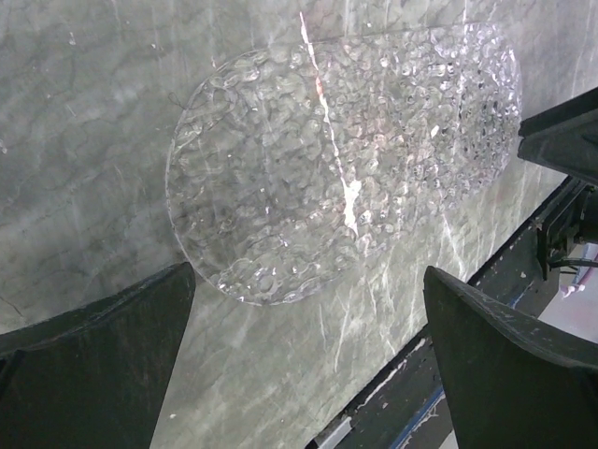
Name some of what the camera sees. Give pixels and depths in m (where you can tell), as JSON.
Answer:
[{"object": "table", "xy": [39, 140], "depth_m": 0.130}, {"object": "clear bumpy oval sheet", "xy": [339, 159]}]

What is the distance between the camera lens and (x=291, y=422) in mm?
223

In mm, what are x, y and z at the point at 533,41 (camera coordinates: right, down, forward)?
(194, -151, 320)

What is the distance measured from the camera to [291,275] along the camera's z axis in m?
0.202

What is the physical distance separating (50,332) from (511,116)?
339mm

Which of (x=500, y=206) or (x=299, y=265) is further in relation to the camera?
(x=500, y=206)

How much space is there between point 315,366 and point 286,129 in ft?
0.428

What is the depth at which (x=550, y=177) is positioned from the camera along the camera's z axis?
0.395m

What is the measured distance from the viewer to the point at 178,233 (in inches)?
6.41

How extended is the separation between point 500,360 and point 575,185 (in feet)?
1.467

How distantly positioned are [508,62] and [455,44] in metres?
0.075

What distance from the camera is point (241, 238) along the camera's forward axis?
18.1 cm

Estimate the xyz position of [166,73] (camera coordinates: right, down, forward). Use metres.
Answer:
(-0.048, -0.055, 0.149)

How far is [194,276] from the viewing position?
0.560 feet

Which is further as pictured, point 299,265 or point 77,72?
point 299,265

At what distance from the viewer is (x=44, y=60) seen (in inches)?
4.99

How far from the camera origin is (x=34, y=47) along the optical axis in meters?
0.125

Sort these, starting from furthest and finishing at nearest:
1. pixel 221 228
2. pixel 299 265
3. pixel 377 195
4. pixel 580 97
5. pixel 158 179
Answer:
pixel 580 97, pixel 377 195, pixel 299 265, pixel 221 228, pixel 158 179
